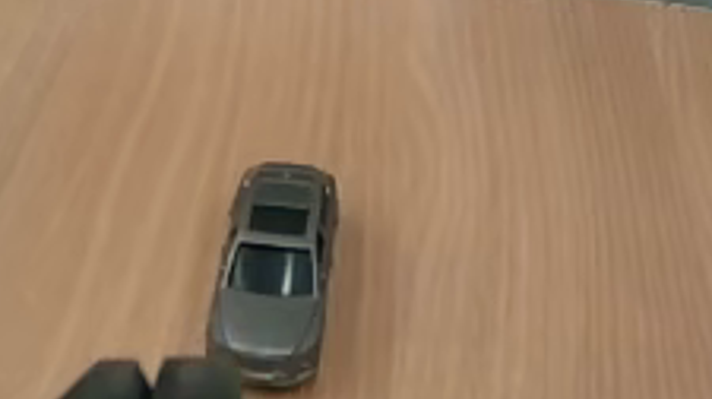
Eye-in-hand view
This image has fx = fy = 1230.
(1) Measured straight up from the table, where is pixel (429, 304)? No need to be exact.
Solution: 0 cm.
